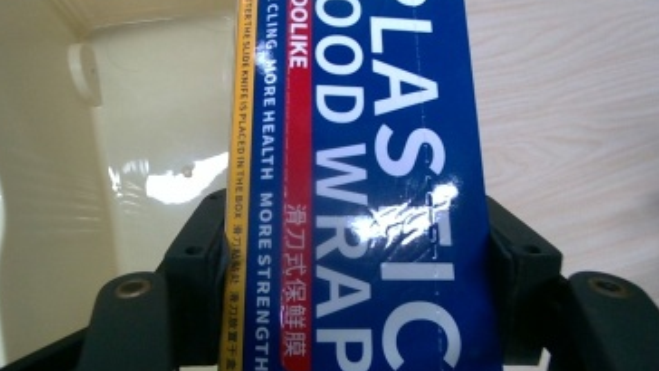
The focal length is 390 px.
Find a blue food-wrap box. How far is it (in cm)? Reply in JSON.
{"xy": [359, 328], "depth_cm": 7.6}
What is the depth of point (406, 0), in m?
0.097
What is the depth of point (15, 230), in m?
0.201
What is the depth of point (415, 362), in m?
0.074
